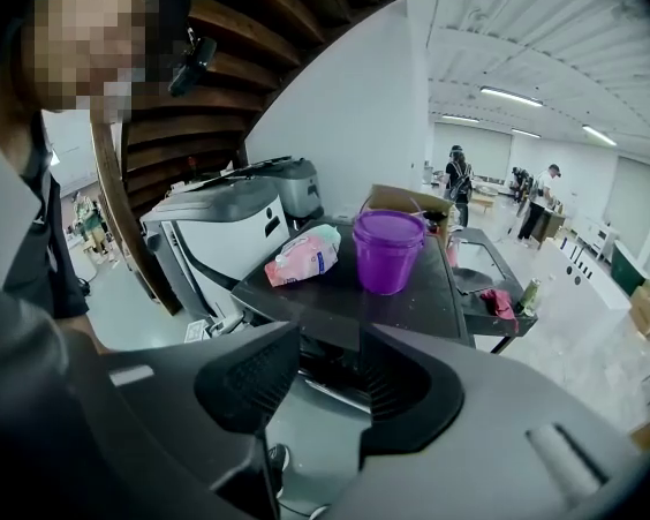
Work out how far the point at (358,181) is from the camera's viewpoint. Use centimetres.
145.9
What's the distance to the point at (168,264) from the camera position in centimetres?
71.4
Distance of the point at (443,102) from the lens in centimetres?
267.7
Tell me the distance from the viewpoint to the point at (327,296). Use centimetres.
44.5
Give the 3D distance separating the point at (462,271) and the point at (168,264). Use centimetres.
154.8
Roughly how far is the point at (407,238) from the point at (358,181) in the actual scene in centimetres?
130.9
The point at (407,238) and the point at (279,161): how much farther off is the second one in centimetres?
91.6
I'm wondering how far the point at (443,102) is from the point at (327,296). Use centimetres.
526.5
